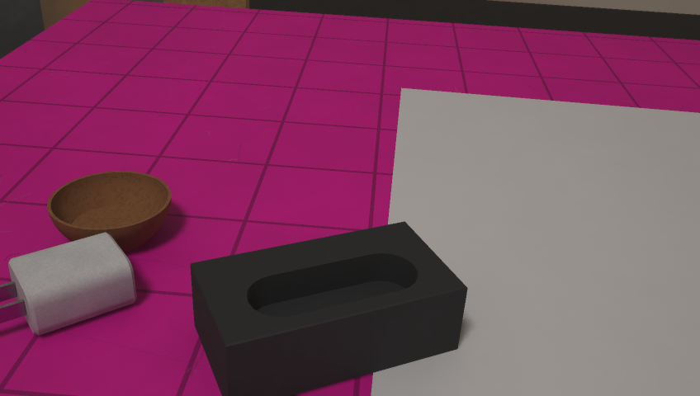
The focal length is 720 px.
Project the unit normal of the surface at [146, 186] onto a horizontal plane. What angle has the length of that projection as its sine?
About 71°.
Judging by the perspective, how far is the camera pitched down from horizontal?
About 30°.
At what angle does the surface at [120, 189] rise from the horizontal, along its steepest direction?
About 64°.
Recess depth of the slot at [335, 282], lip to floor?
About 1.3 cm.
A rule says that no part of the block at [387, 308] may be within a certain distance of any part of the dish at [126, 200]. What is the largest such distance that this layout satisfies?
About 5.2 cm.
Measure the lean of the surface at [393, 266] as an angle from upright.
About 0°.
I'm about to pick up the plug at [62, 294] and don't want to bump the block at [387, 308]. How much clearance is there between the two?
About 2.6 cm.
